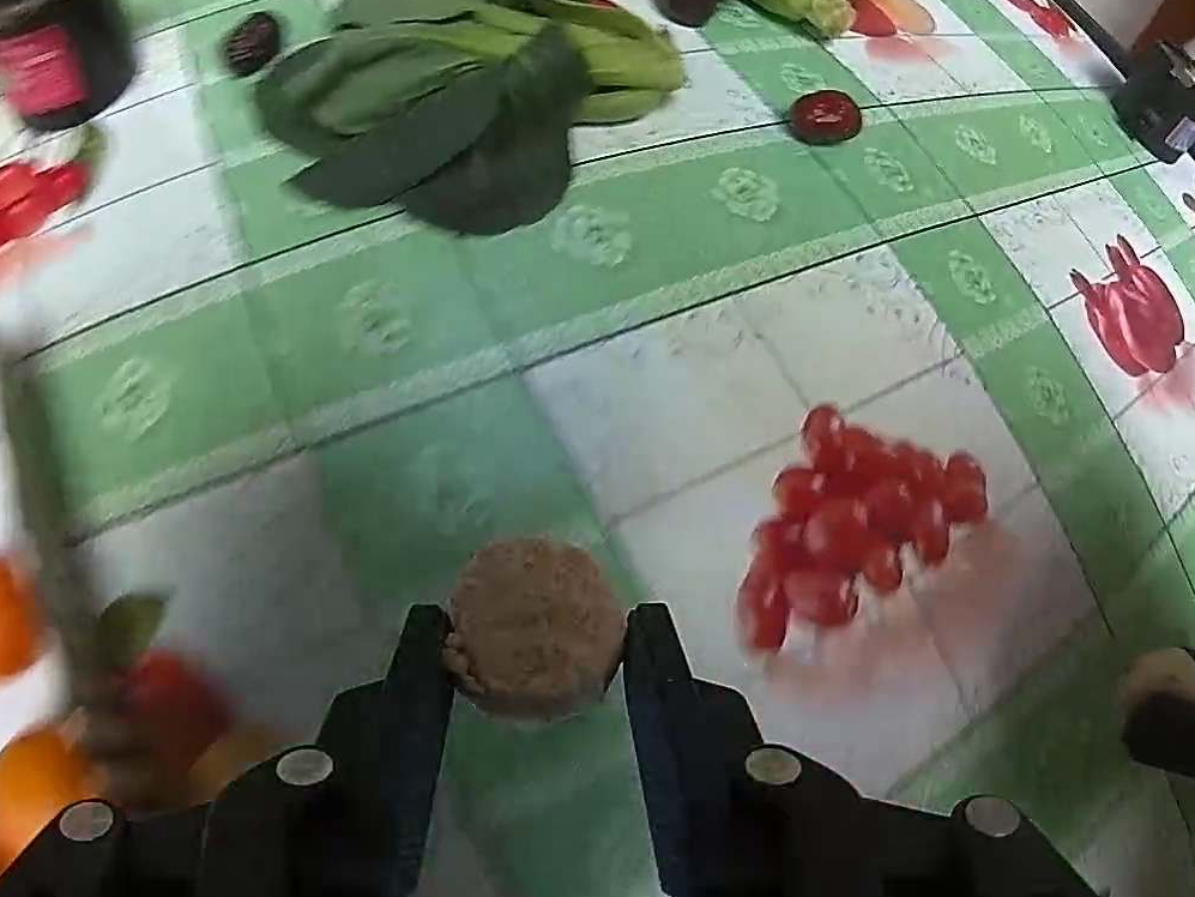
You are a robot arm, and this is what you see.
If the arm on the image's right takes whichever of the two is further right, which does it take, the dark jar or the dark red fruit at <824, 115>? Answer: the dark red fruit
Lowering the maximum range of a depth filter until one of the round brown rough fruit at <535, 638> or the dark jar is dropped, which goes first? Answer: the dark jar
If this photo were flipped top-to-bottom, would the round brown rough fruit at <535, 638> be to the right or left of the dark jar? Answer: right
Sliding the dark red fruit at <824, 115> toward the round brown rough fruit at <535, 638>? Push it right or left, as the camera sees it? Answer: left
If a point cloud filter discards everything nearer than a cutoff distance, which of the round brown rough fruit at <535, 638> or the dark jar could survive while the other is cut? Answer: the dark jar
